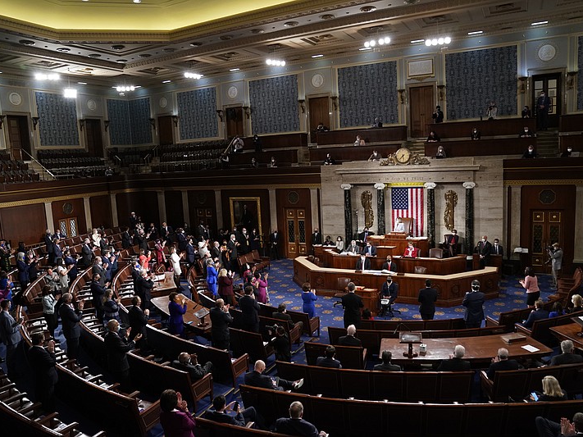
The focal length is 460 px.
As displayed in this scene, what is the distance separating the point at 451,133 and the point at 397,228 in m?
4.24

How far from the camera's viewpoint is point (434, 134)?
673 inches

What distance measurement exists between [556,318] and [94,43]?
17.0 meters

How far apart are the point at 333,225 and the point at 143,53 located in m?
10.4

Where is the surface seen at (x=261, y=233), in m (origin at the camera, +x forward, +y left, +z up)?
(20.20, 1.28, -0.64)

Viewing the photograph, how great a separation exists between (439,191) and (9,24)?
49.9 feet

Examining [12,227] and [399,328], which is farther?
[12,227]

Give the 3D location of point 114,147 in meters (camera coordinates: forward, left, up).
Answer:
(26.24, 10.01, 4.03)

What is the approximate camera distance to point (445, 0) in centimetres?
1426

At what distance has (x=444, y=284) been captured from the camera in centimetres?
1239

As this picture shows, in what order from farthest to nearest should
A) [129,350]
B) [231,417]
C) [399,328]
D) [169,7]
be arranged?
[169,7] → [399,328] → [129,350] → [231,417]

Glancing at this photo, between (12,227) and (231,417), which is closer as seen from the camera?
(231,417)

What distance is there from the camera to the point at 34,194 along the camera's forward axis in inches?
738

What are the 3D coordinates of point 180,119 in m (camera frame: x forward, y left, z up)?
(25.38, 6.05, 5.43)

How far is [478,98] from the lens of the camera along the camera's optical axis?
18227mm

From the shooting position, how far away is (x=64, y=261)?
14.9m

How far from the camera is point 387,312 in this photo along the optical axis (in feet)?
39.4

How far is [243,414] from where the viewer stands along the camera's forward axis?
6.09 metres

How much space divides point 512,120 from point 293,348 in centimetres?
1185

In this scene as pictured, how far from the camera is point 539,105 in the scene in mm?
16351

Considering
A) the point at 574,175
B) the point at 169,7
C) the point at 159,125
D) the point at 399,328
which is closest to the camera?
the point at 399,328

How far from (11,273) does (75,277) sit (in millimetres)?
1858

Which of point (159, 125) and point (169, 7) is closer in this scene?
point (169, 7)
